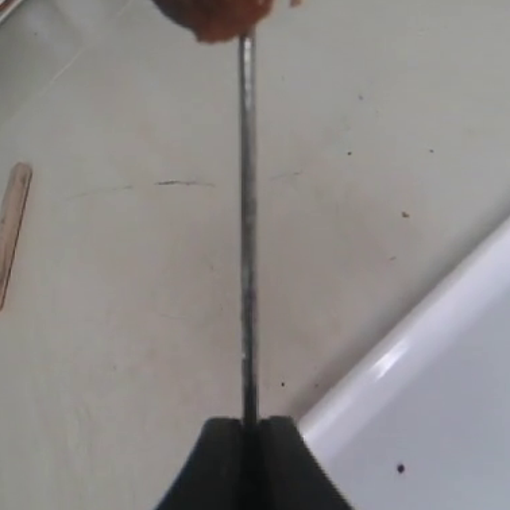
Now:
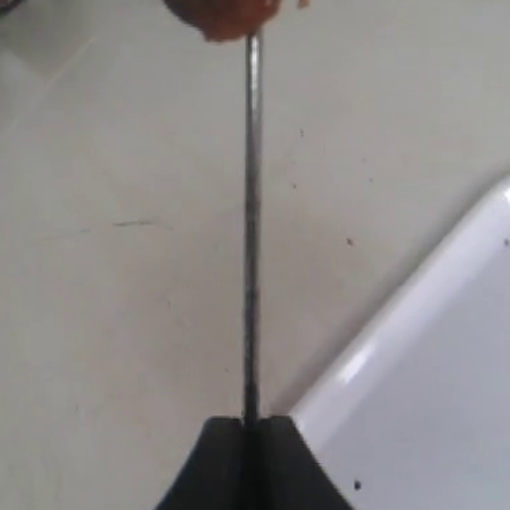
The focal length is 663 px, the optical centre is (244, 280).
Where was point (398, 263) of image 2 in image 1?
[456, 241]
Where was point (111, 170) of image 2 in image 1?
[156, 127]
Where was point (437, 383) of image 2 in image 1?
[492, 370]
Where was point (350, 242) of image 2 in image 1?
[405, 215]
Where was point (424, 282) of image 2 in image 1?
[484, 263]
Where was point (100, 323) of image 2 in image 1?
[139, 282]
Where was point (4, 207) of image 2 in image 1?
[46, 158]
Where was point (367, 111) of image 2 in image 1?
[431, 78]
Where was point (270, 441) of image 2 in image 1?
on the gripper
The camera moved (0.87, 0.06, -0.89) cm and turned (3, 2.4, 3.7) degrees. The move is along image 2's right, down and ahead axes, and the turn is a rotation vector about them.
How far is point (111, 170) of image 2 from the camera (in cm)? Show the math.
Match in image 1: (156, 127)
Lens distortion: small
Without the rotation = (156, 127) rotated by (-3, -2.4, -3.7) degrees = (120, 169)
Disparity in x = 120 - 111 = 9 px, too small to triangulate
Depth ~ 51.3 cm
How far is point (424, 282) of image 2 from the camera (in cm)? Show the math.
Match in image 1: (484, 263)
Lens distortion: small
Without the rotation = (484, 263) rotated by (-3, -2.4, -3.7) degrees = (452, 283)
Disparity in x = 452 - 424 = 28 px
Pixels from centre = 452 - 244 = 208 px
Depth = (focal length * move right - pixels from centre * move ahead) / disparity = (663 * 0.87 - 208 * (-0.89)) / 28 = (576.81 - (-185.12)) / 28 = 761.93 / 28 = 27.2 cm
